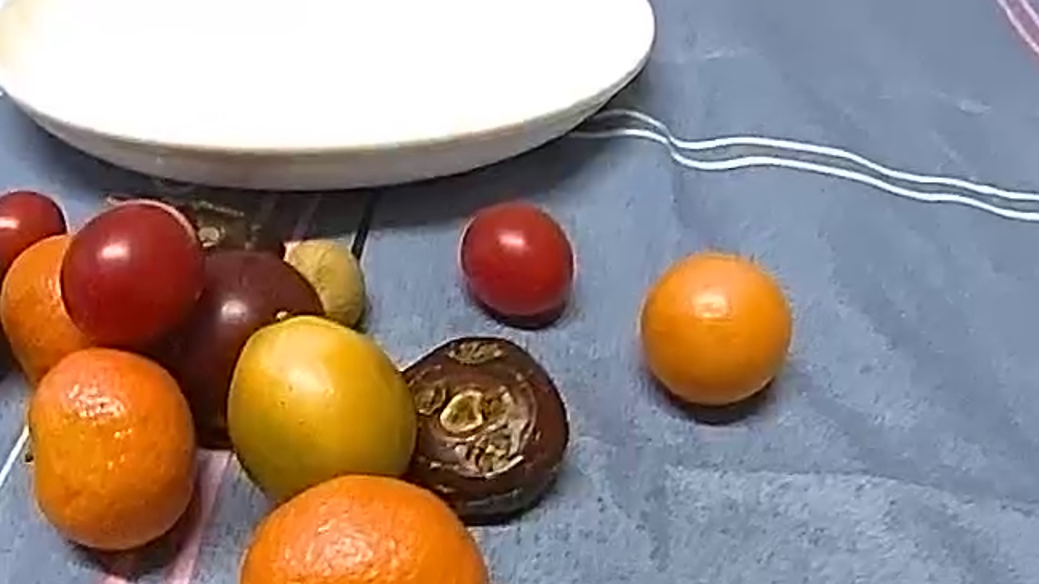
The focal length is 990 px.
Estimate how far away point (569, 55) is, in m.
0.370
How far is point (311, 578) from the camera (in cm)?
16.3
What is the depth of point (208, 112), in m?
0.336
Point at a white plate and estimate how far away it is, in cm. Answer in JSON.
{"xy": [256, 40], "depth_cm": 38.2}
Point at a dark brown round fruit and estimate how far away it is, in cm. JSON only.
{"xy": [497, 429], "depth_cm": 21.2}
